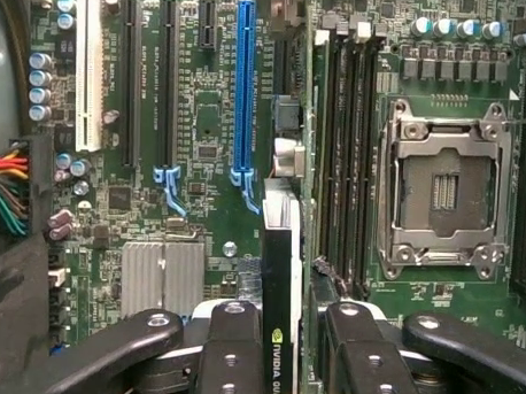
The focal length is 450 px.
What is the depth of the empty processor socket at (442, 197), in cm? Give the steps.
True size ≈ 8.4 cm
Endpoints: (439, 265), (446, 117)
Size in pixels = sqrt((446 - 439)^2 + (265 - 117)^2) = 148 px
Depth = focal length * true size / size in pixels = 450 * 8.4 / 148 = 25.5 cm
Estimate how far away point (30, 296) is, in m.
0.21
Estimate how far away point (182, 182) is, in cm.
25.0
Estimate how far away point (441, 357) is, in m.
0.09
